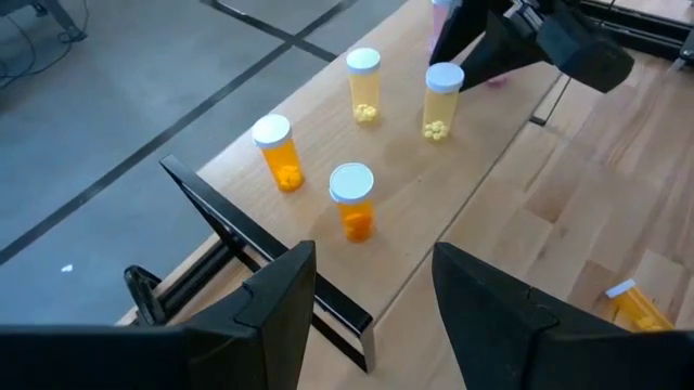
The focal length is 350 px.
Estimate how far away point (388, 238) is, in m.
0.25
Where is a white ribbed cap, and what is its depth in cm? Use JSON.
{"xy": [271, 130], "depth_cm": 23.3}
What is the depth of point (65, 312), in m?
1.28
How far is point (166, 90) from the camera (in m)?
1.91
